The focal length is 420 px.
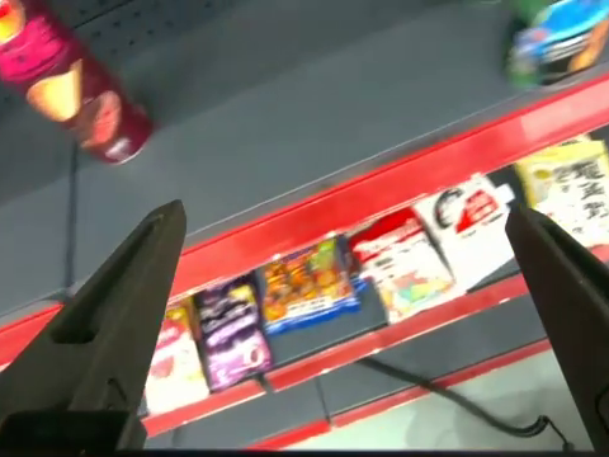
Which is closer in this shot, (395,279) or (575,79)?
(575,79)

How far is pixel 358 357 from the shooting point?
699 millimetres

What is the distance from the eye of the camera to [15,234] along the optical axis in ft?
1.370

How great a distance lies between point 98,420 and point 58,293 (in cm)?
34.2

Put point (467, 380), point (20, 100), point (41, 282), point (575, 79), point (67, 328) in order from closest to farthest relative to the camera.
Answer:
point (67, 328), point (575, 79), point (41, 282), point (20, 100), point (467, 380)

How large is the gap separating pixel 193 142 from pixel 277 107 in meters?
0.086

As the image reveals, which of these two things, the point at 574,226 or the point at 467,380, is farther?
the point at 467,380

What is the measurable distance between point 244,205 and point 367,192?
99mm

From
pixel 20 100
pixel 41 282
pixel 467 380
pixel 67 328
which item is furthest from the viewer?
pixel 467 380

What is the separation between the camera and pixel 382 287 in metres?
0.677

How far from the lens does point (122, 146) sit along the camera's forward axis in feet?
1.328

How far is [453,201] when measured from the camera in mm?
683

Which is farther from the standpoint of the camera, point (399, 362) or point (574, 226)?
point (399, 362)

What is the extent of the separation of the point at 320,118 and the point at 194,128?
0.128 metres

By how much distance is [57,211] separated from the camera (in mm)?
412

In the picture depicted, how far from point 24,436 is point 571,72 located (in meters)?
0.354

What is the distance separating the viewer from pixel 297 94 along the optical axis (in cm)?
38.4

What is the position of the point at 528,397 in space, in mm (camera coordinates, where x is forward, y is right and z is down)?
(993, 551, 416)

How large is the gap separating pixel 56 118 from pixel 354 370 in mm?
858

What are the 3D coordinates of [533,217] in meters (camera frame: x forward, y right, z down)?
(0.112, 0.063, -0.003)

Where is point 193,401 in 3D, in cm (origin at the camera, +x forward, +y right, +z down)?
(70.9, -18.8, 29.6)

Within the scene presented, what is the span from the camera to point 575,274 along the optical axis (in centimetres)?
9.1

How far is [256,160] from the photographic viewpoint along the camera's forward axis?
1.175 ft
